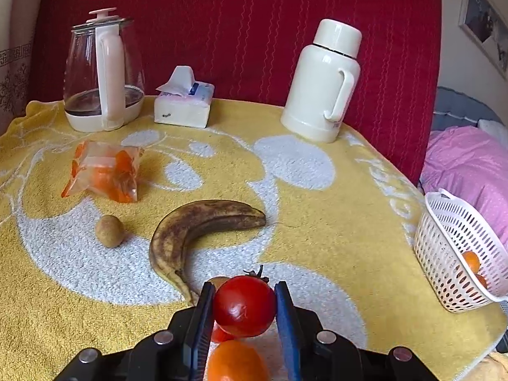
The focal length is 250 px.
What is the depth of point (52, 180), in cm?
24.0
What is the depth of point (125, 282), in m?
0.183
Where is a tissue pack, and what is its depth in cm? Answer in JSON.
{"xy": [184, 101], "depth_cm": 36.9}
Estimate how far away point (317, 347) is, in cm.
7.4
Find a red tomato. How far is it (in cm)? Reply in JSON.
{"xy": [244, 305], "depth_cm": 10.5}
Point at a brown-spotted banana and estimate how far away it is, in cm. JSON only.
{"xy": [197, 226], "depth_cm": 21.6}
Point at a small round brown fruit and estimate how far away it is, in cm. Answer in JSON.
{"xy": [109, 231], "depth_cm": 19.3}
